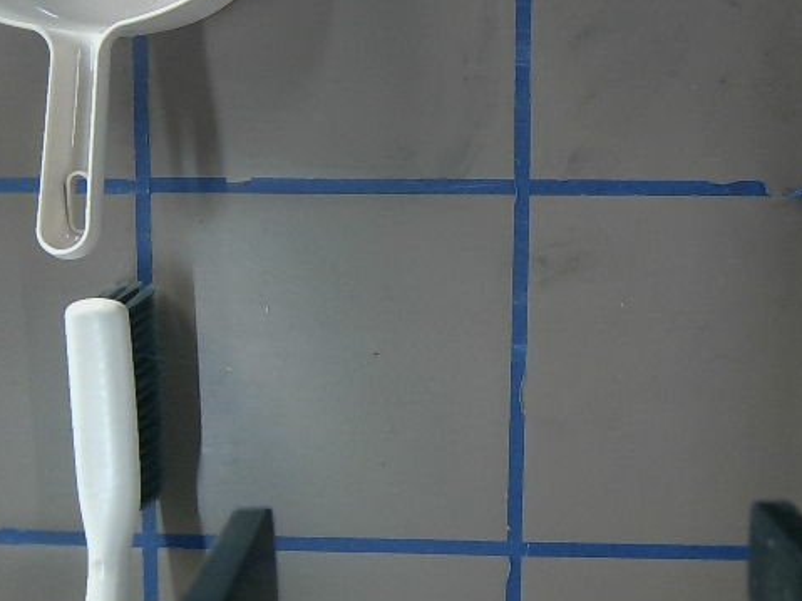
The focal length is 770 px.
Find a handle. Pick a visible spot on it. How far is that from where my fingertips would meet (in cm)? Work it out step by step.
Where the fingertips would meet: pixel (509, 526), depth ≈ 16.0 cm
Handle: pixel (76, 102), depth ≈ 43.1 cm
Forward = object depth - fingertip depth = 43.1 - 16.0 = 27.1 cm
Right of the fingertips ≈ -22.3 cm
Down from the fingertips ≈ -13.4 cm
Distance = √(forward² + right² + down²) = √(27.1² + (-22.3)² + (-13.4)²) = 37.6 cm
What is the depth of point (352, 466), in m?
0.511
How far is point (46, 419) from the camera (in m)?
0.515
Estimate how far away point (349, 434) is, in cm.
50.9
